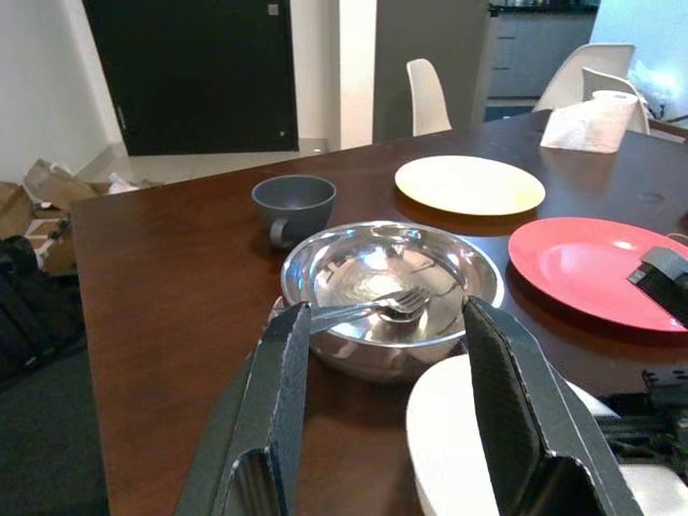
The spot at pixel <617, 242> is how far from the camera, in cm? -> Roughly 49 cm from the viewpoint.
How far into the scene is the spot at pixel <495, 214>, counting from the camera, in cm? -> 56 cm, roughly.
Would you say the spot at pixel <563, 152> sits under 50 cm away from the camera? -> No.
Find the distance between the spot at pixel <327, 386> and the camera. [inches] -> The spot at pixel <327, 386> sits about 13 in away.
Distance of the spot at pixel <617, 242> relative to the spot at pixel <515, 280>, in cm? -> 15 cm or so.
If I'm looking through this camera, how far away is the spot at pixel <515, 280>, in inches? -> That's 18 in.
